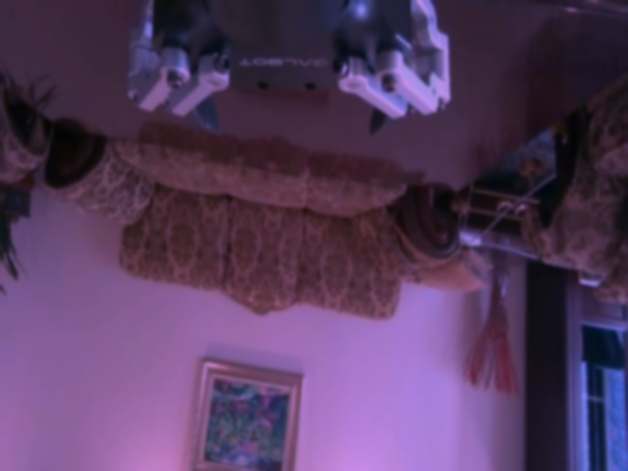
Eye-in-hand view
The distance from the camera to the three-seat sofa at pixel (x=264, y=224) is 2.3m.
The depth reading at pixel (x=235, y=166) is 1.7m.
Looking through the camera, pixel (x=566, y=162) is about 1.2m away.
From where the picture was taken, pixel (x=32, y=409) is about 2.5m away.
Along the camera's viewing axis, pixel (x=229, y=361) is 2.6m out.
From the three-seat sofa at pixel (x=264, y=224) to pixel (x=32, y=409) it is 2.1m.
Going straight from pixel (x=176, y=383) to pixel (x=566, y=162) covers 2.7m.
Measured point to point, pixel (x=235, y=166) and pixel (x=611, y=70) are 1.5m apart.
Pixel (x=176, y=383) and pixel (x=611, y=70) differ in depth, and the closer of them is pixel (x=611, y=70).
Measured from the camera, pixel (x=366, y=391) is 2.6m away.
